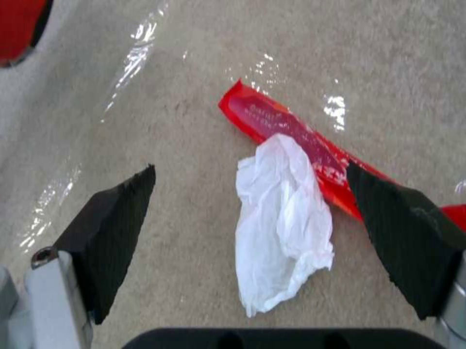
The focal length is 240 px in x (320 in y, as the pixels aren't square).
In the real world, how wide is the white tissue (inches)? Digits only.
3
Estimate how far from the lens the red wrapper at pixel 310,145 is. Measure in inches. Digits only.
8
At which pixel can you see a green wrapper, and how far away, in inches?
No green wrapper in this image
